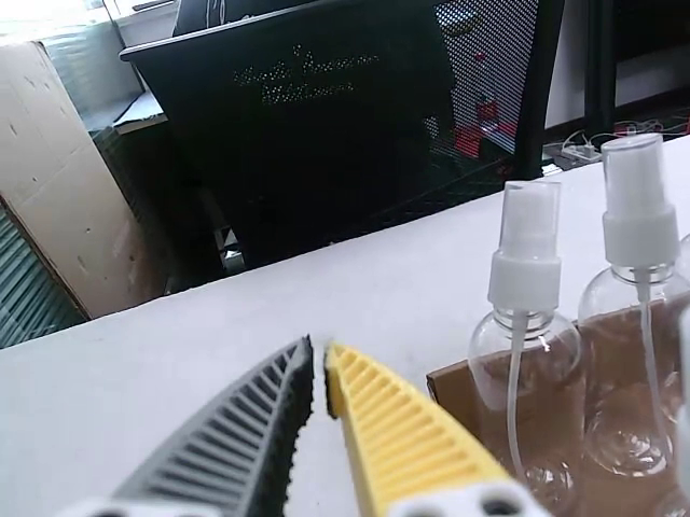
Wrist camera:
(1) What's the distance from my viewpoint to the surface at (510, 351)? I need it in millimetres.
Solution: 180 mm from the camera.
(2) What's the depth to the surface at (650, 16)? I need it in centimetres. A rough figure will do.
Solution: About 187 cm from the camera.
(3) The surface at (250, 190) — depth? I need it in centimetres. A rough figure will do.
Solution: Somewhere near 65 cm.
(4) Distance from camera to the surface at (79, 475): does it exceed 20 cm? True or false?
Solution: true
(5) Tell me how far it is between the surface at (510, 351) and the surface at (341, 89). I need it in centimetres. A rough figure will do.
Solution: roughly 46 cm
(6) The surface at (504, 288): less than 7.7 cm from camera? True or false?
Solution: false
